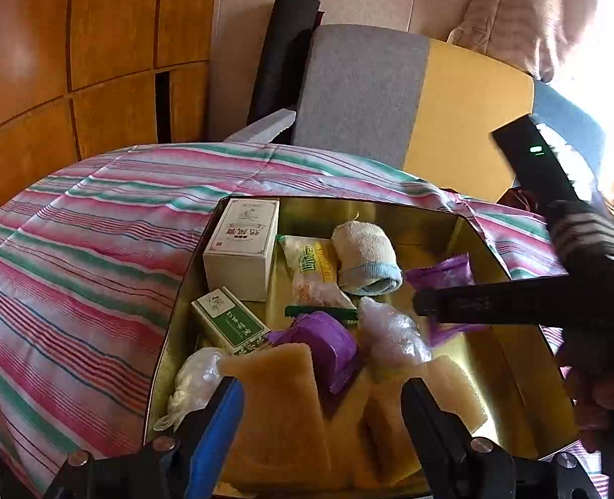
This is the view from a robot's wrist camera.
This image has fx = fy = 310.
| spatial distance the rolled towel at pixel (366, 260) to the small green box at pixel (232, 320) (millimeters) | 128 |
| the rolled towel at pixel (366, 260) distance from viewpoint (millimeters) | 270 |
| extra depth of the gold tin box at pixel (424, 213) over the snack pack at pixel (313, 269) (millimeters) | 70 |
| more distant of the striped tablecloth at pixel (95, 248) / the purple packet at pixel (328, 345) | striped tablecloth |
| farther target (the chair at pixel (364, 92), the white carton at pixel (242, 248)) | chair |
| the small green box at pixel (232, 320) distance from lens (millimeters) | 208 |
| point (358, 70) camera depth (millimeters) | 877 |
